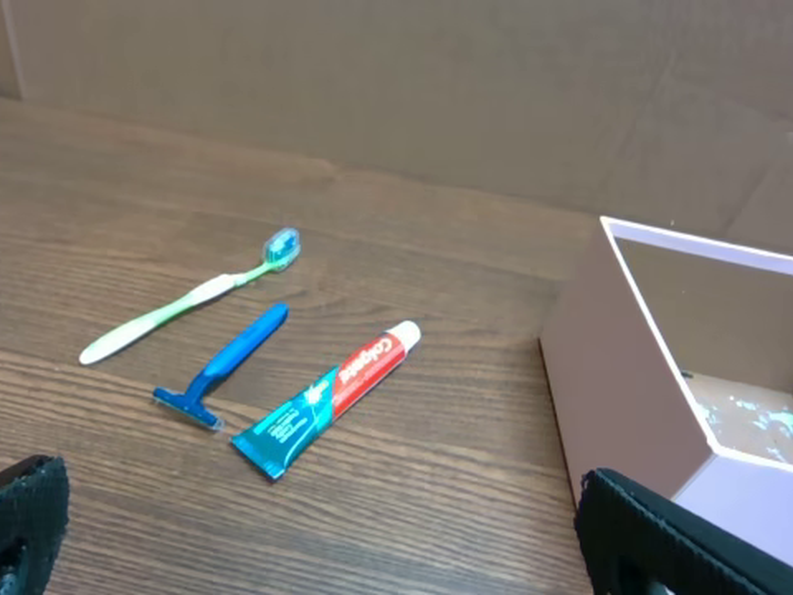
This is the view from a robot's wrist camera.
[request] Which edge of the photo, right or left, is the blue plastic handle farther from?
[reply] right
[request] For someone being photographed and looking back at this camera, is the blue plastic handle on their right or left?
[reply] right
